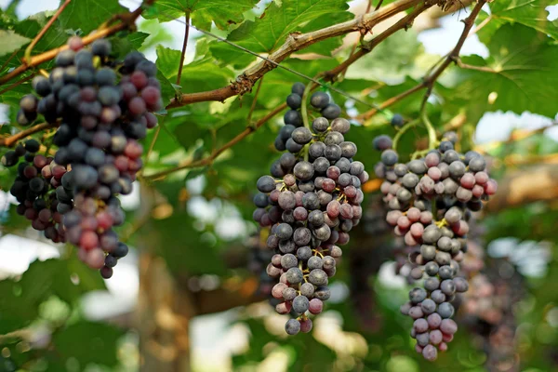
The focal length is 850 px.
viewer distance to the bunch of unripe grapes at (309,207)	26.4 inches
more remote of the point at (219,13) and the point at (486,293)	the point at (486,293)
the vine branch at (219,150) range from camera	34.0 inches
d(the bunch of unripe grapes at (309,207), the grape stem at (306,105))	4.1 inches
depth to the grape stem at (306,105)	28.8 inches
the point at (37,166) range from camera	27.2 inches
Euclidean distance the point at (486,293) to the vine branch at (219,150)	16.3 inches
